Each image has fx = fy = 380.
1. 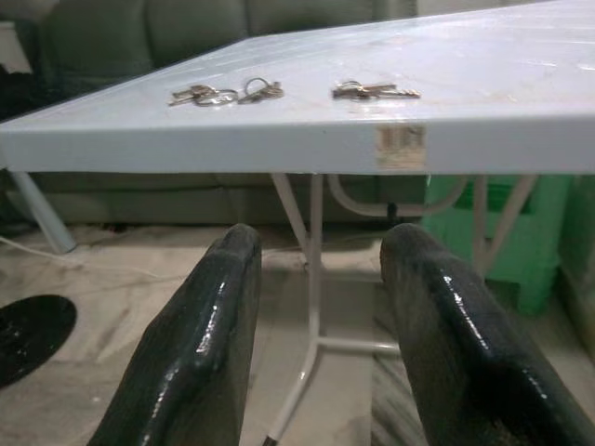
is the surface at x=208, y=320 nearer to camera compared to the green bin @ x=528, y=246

yes

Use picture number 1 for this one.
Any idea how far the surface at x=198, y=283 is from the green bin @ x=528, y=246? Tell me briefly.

That's roughly 1006 mm.

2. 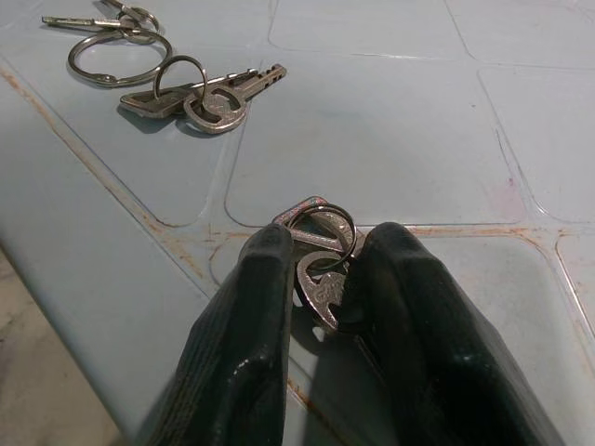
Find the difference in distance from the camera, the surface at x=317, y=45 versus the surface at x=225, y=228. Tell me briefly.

The surface at x=317, y=45 is farther by 73 mm.

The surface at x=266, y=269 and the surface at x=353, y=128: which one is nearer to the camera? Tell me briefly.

the surface at x=266, y=269

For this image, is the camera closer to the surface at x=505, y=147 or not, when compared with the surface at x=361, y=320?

no

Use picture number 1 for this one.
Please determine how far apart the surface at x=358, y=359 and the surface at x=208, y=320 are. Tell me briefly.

944 mm or so.

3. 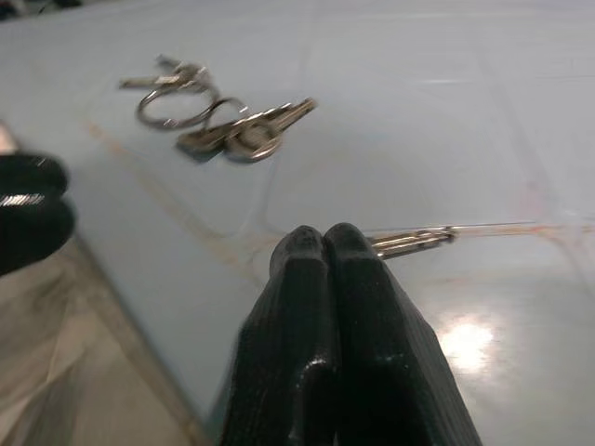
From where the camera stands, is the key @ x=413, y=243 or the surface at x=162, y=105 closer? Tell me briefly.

The key @ x=413, y=243 is nearer.

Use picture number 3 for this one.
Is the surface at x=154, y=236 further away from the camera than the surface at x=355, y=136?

no

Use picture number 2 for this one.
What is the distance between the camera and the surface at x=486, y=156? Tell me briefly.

I'd say 144 mm.

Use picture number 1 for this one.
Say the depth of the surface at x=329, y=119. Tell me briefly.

It's about 273 mm away.

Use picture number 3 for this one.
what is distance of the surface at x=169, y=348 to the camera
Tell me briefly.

102 mm from the camera.

